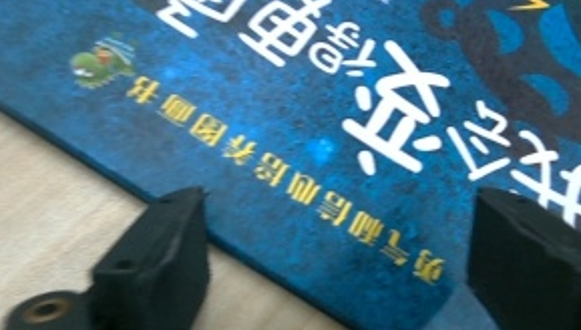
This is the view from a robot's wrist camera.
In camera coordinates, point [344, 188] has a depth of 0.103 m.
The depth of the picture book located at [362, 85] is 0.120 m.
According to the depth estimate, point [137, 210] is 0.105 m from the camera.
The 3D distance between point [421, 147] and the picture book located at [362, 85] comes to 0.023 m.
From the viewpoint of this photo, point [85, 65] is 0.104 m away.
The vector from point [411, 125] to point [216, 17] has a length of 0.060 m.
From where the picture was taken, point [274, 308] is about 0.106 m away.
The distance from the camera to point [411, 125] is 0.117 m.
